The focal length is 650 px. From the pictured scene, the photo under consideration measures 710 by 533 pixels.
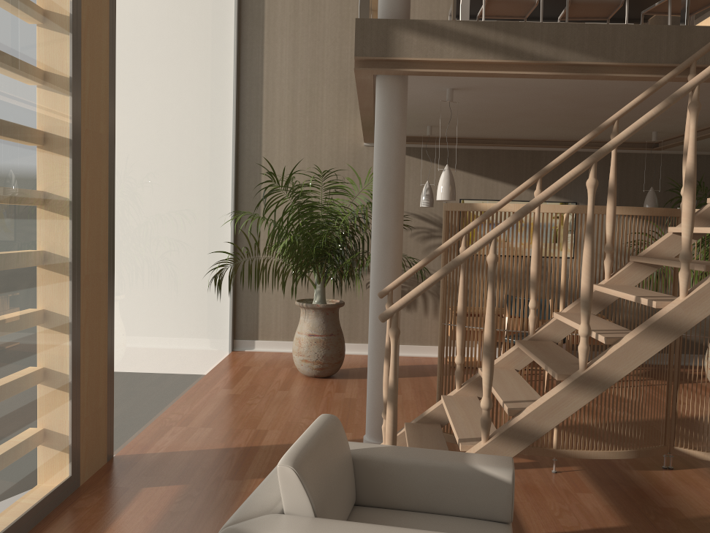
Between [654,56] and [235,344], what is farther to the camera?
[235,344]

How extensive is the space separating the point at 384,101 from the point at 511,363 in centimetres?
175

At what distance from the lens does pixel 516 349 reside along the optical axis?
148 inches

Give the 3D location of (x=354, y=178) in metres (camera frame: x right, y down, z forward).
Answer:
(0.00, -0.99, 7.32)

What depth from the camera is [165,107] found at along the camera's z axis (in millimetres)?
4880

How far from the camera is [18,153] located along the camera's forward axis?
9.47 ft

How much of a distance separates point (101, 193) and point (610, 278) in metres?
2.99

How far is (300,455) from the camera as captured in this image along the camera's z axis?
212cm

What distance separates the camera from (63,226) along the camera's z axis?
131 inches

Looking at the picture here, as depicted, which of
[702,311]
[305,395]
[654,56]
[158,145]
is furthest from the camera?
[305,395]

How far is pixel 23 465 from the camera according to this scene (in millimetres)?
3008

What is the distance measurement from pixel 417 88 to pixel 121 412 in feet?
9.84

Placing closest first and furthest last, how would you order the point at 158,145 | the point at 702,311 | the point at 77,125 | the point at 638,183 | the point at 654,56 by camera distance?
the point at 702,311 → the point at 77,125 → the point at 654,56 → the point at 158,145 → the point at 638,183

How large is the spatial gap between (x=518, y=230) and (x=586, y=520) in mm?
4360

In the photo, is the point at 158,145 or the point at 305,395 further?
the point at 305,395

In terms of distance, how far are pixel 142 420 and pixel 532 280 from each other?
9.37 feet

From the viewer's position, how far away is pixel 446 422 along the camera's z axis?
3808mm

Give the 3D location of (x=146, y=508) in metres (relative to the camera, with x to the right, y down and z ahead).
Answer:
(-1.07, 1.24, 3.35)

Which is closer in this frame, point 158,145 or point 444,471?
point 444,471

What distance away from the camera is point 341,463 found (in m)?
2.40

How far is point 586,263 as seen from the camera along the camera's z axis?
2812 mm

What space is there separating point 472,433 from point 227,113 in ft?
16.0

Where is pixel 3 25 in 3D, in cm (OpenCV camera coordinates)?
(-148, -101, 274)
